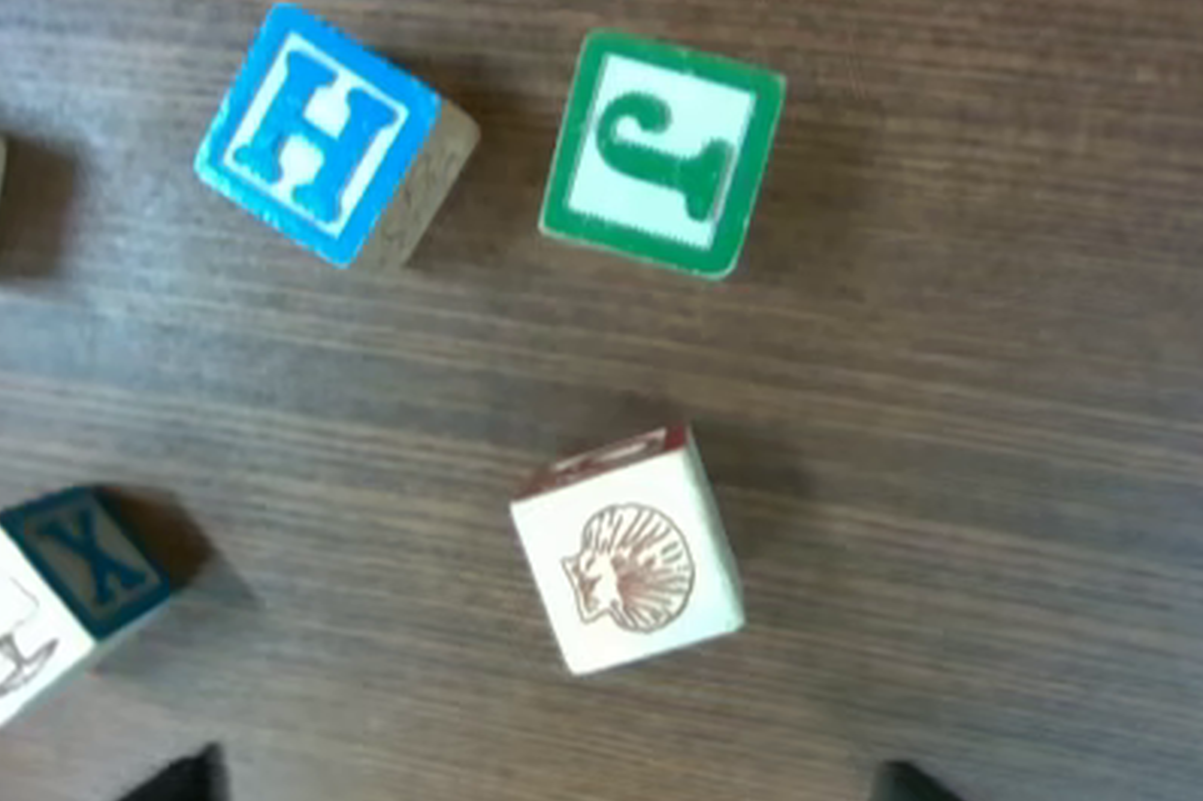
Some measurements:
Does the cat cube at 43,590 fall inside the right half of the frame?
no
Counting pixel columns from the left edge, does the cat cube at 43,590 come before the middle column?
yes
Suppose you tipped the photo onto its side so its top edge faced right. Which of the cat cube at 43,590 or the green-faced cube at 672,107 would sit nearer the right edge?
the green-faced cube
